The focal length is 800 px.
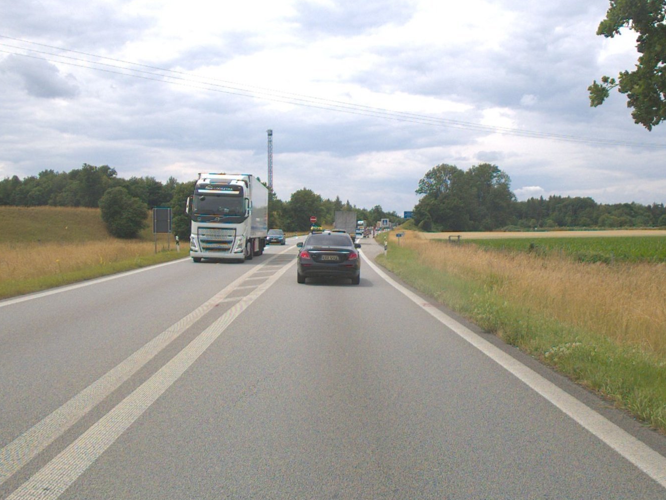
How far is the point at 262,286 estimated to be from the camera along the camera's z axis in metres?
21.3

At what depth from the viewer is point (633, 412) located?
694 centimetres

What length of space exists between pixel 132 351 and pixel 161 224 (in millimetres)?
45043

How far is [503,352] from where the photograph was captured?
10.2 meters

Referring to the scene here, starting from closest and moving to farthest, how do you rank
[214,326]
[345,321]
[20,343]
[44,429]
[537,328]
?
1. [44,429]
2. [20,343]
3. [537,328]
4. [214,326]
5. [345,321]

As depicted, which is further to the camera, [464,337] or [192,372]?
[464,337]

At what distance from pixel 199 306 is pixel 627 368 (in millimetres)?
9555

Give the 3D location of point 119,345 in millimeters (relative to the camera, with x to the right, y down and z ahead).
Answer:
(-2754, 1166, 10420)

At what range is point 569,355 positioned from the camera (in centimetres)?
952

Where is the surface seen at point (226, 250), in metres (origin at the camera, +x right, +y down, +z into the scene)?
(-4.93, 0.02, 37.28)

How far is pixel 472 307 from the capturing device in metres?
15.2

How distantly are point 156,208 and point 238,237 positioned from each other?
60.3 ft

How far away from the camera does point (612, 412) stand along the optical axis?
6.90 metres

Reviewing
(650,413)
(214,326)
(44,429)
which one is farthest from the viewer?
(214,326)

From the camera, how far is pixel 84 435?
231 inches

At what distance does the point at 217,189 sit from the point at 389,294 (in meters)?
19.5

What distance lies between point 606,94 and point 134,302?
10322 mm

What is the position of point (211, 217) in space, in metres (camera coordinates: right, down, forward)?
(-5.65, -1.44, 37.33)

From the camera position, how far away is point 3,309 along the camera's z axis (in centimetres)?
1474

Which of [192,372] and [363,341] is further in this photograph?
[363,341]

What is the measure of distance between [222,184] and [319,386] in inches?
1200

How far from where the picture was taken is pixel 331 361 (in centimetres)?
928

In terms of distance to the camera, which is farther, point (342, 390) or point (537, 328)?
point (537, 328)
